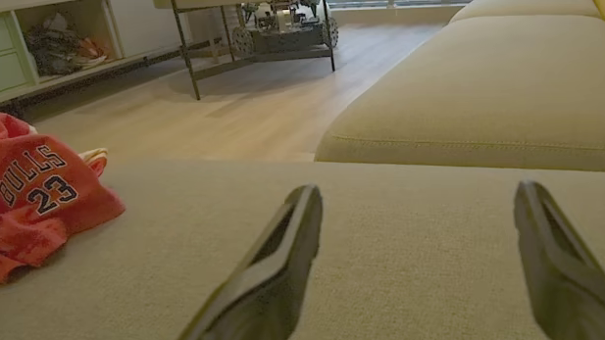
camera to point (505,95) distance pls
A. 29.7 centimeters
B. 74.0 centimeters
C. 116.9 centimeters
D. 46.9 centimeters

B

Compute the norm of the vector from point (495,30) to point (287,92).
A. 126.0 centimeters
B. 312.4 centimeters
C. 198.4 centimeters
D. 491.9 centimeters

A

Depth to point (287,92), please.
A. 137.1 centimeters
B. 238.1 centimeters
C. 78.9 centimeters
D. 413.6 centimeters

B

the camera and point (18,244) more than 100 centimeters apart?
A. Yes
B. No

B

